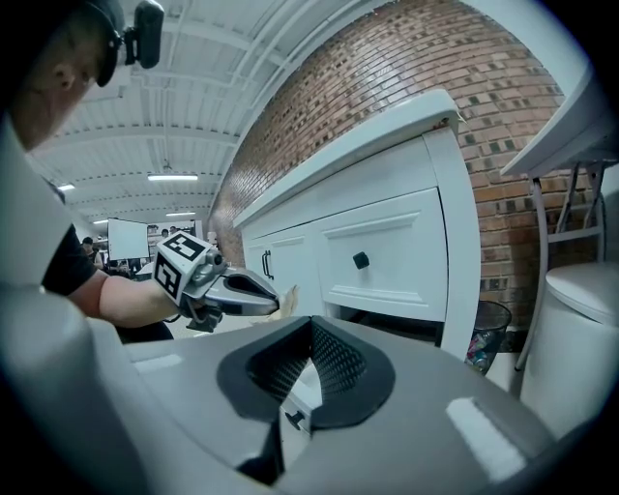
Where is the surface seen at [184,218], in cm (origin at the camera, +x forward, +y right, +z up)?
(369.5, -396.1, 87.3)

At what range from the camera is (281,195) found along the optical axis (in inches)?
17.04

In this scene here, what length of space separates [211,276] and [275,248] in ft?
1.209

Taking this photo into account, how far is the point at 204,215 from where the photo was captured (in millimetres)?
3997

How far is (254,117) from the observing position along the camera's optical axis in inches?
65.14

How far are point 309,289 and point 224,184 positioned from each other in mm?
3609

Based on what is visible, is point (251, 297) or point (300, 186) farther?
point (300, 186)

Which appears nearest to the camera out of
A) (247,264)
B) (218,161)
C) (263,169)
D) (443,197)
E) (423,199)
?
(443,197)

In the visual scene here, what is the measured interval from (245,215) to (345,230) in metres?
0.545

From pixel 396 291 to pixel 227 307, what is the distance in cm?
28.8

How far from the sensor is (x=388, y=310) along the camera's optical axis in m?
0.258

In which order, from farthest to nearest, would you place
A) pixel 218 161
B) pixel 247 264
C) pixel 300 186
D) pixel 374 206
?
pixel 218 161
pixel 247 264
pixel 300 186
pixel 374 206

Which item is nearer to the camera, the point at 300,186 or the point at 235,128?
the point at 300,186

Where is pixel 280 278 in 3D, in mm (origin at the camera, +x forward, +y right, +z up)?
(562, -122, -131)

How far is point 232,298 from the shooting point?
185 mm

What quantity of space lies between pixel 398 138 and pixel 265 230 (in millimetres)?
555

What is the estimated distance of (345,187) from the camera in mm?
304

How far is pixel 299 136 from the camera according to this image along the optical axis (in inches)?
41.46

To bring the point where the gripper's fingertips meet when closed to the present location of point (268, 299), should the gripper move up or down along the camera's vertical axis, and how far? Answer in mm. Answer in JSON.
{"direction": "down", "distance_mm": 27}

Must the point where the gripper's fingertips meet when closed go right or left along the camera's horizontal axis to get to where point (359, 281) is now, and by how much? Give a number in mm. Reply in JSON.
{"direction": "right", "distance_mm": 114}

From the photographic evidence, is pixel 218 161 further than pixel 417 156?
Yes

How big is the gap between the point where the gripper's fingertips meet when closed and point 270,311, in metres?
0.120

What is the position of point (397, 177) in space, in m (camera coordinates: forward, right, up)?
(0.223, 0.152, 0.121)

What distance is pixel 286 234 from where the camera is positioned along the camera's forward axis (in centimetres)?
49.1

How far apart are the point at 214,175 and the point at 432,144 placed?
4.512 meters

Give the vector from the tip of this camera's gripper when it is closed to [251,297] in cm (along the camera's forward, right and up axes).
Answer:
(9.2, -7.9, -2.2)

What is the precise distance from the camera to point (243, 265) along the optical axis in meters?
2.422
